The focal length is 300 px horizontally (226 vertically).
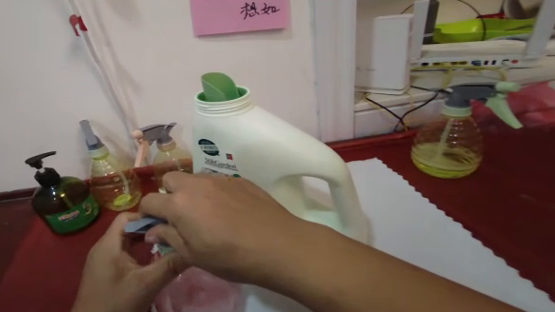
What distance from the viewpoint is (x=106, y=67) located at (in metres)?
0.38

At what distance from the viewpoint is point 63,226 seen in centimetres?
41.8

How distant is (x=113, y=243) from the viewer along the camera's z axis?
256 millimetres

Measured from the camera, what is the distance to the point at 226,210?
0.21 metres

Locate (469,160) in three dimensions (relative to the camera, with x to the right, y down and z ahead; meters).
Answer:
(0.262, -0.002, 0.545)

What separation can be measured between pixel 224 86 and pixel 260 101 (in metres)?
0.22

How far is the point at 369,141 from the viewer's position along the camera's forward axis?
23.96 inches

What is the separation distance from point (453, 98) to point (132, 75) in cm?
44.2

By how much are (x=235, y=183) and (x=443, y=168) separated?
0.40 m

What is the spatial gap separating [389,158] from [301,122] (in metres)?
0.15

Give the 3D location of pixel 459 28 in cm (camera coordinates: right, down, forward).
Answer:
(43.1, -41.7, 82.0)

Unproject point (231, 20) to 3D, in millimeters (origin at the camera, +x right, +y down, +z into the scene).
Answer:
(-57, -252, 387)

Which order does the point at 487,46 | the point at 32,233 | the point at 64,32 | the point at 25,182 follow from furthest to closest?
1. the point at 487,46
2. the point at 25,182
3. the point at 32,233
4. the point at 64,32

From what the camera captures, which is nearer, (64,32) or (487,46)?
(64,32)

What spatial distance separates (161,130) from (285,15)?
0.948ft

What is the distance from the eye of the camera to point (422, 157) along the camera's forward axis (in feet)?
1.77

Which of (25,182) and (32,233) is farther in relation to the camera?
(25,182)

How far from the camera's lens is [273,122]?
0.980ft

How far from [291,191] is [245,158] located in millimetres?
78

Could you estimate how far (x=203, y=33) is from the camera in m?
0.39

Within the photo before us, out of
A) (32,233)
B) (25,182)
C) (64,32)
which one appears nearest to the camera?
(64,32)

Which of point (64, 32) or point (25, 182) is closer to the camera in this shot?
point (64, 32)

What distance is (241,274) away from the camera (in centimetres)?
19.8
